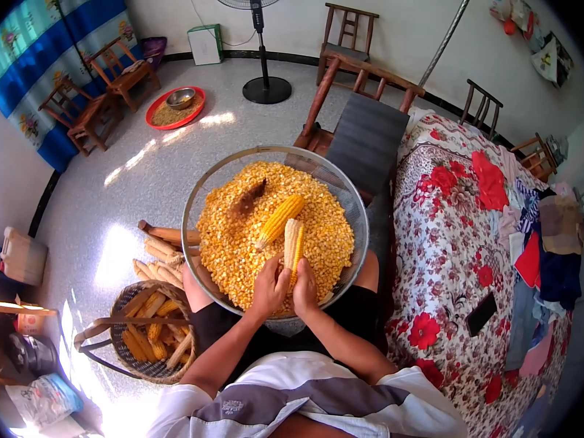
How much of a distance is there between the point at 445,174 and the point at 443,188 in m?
0.058

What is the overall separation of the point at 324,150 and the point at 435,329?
0.772 metres

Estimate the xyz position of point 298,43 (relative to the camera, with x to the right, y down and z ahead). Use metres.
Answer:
(0.070, -1.470, 1.455)

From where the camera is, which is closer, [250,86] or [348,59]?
[348,59]

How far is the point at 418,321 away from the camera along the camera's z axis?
21.12 inches

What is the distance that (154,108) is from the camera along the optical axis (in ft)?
4.433

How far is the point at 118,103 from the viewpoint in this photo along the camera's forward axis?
47.04 inches

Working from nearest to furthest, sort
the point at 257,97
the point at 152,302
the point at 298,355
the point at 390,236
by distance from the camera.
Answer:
the point at 298,355, the point at 152,302, the point at 390,236, the point at 257,97

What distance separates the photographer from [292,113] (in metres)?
1.369

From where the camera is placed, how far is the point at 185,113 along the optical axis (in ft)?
4.386

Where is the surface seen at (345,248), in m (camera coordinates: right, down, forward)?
(0.151, 0.082, 0.613)

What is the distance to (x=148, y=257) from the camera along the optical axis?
0.947m

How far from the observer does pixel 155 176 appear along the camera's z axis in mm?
1162

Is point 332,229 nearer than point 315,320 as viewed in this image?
No

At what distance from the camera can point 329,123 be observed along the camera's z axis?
139.5 centimetres

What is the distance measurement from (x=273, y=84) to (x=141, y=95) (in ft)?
3.865

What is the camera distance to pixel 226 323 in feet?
1.656

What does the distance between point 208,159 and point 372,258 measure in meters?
1.028

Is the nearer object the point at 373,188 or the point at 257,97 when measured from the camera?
the point at 373,188

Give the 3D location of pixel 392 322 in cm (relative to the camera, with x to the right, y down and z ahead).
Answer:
(34.4, 34.8, 64.7)

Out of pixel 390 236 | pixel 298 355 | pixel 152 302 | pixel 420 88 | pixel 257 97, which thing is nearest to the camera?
pixel 298 355

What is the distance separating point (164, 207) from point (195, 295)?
75.5cm

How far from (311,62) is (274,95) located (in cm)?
58.4
